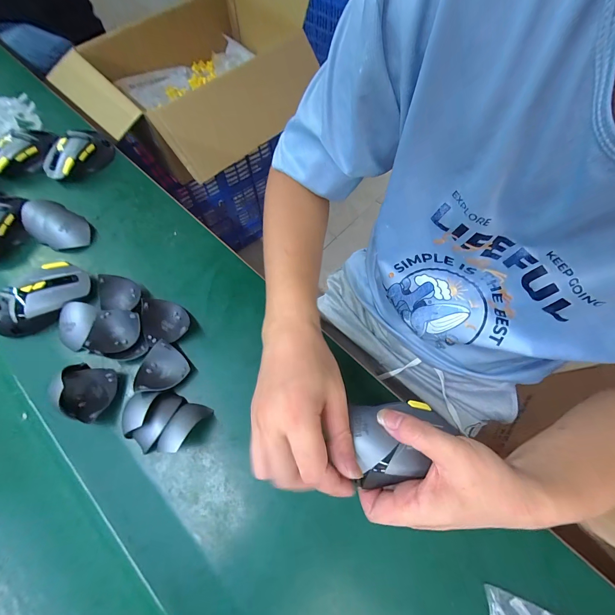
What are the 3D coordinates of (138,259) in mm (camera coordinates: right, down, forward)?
(-257, -73, 421)

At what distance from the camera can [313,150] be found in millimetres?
286

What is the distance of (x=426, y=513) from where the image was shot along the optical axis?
21.3cm

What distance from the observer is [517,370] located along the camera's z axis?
0.380m

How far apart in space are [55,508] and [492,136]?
544 mm

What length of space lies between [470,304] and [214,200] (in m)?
0.918

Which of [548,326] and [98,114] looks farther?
[98,114]

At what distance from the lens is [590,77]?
0.158 m

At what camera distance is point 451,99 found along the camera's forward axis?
0.666ft

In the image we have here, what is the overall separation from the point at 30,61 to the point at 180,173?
759 millimetres

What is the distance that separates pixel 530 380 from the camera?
1.254 feet

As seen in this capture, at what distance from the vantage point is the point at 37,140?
1.601ft

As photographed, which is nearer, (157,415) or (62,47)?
(157,415)

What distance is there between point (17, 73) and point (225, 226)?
0.615 metres

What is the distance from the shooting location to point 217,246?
0.420 m

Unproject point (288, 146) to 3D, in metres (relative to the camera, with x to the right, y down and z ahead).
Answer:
(-0.022, -0.185, 0.319)

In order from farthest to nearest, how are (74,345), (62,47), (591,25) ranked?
(62,47), (74,345), (591,25)

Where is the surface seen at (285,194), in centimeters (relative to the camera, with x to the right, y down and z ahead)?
(-2.6, -13.1, 32.4)

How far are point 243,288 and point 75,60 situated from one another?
97.9 cm

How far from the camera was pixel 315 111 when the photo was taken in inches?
10.58

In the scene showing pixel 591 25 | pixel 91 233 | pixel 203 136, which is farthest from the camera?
pixel 203 136

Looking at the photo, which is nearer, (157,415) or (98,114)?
(157,415)

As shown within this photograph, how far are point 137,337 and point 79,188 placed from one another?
12.54 inches
